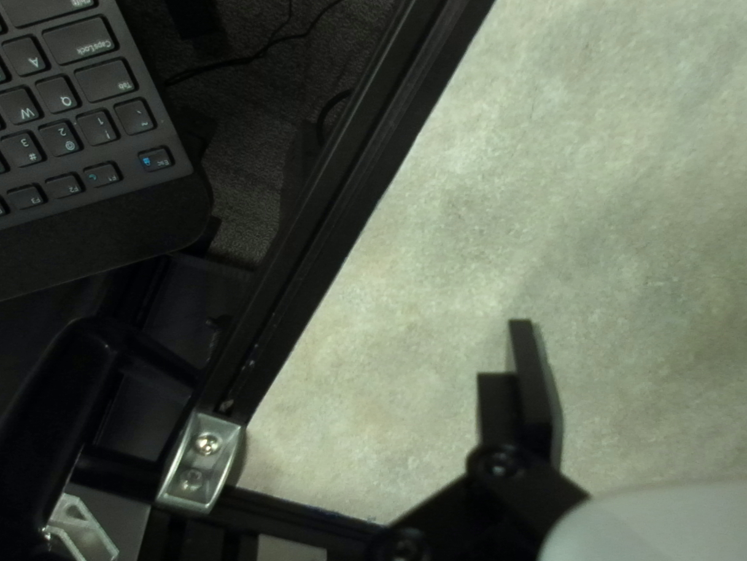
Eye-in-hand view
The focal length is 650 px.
Work out how long the metal bracket is. Measure in mm.
34 mm or so.

Confirm or deny: the metal bracket is wider than 8 mm.
yes

What's the distance from my viewpoint to the metal bracket (mm)?
About 239 mm.

What's nearer the camera in this picture, the black handle or the black keyboard?
The black handle.

